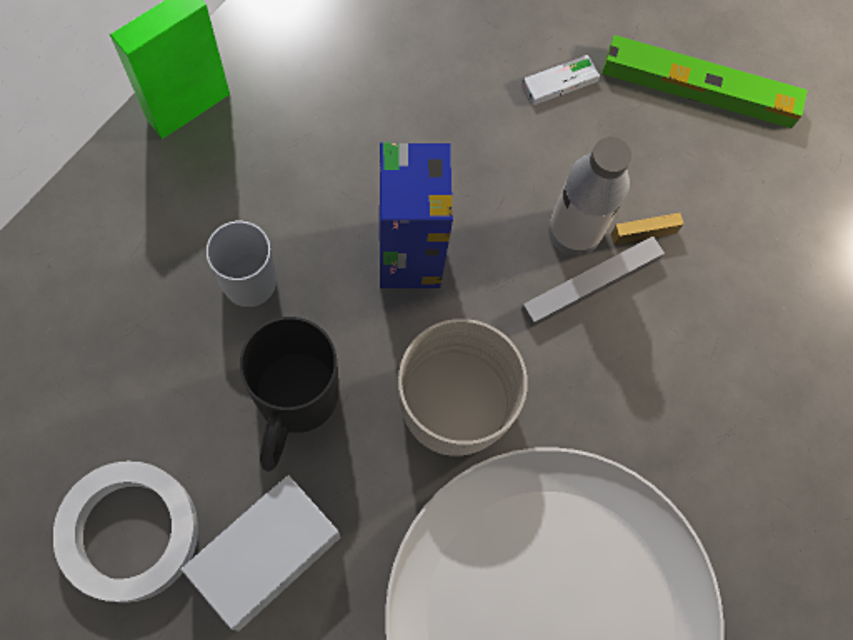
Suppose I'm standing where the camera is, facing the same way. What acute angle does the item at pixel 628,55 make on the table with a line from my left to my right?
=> 17 degrees.
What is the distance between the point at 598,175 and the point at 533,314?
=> 14.7 cm.
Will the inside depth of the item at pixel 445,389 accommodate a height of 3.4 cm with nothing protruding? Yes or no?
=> Yes.
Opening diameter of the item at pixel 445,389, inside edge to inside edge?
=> 9.7 cm.
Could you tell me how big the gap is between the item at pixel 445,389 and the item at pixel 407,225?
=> 5.6 cm.
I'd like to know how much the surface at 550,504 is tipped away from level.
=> 0 degrees.
